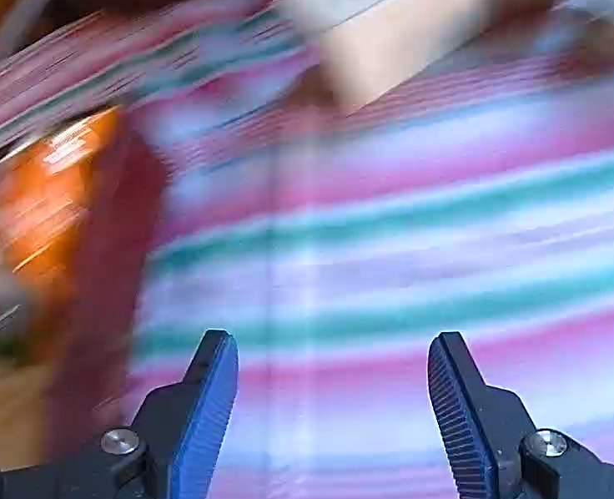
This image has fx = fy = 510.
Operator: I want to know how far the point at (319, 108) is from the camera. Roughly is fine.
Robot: roughly 25 cm
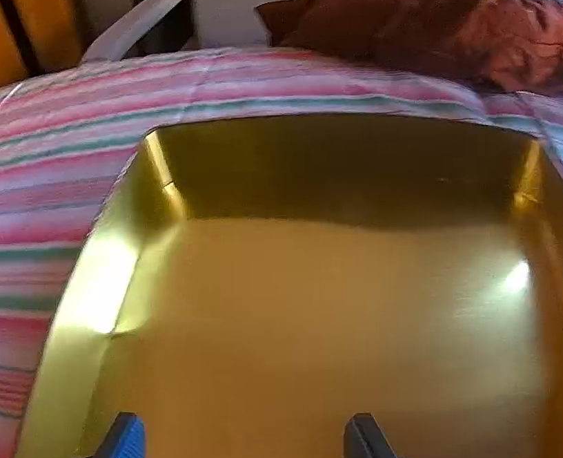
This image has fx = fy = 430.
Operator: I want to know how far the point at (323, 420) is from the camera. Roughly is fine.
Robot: roughly 17 cm
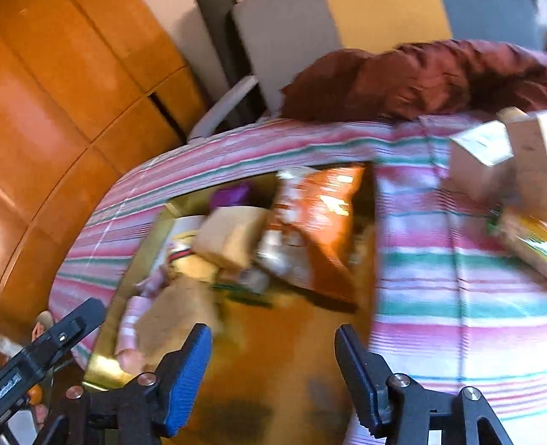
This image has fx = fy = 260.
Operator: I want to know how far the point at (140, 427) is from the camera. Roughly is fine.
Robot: roughly 5 cm
